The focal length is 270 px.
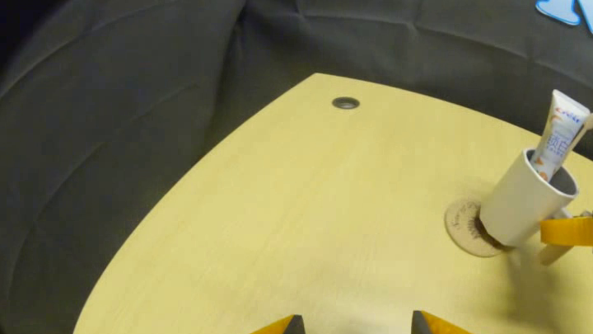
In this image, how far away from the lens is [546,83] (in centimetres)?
40.0

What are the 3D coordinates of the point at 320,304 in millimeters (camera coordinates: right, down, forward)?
(16, 142, 212)

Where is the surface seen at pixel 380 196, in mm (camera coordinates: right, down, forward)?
(103, 41, 312)

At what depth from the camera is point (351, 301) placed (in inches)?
8.29

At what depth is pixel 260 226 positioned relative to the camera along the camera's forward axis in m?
0.297

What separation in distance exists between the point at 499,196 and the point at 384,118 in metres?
0.277

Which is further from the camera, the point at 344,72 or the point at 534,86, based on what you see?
the point at 344,72

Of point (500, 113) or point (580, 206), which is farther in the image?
point (500, 113)

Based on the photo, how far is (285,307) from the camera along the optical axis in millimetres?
213

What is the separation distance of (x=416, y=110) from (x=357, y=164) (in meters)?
0.225

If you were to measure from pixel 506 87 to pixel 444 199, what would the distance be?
459mm

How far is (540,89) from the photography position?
41.7 cm

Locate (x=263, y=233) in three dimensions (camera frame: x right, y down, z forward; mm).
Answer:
(-40, 83, 288)

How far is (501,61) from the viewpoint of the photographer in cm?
44.3

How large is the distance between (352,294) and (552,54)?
2.357ft

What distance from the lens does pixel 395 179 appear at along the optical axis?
1.089 ft

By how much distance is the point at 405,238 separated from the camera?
0.848 ft

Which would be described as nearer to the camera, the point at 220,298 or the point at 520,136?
the point at 220,298

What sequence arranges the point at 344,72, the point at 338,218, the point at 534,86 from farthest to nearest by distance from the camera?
the point at 344,72, the point at 534,86, the point at 338,218

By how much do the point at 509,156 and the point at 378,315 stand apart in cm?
38.0

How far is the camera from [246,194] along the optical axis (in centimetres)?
34.2

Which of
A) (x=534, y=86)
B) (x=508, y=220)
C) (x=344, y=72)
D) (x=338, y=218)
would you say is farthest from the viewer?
(x=344, y=72)

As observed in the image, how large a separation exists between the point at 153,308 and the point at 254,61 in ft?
2.717
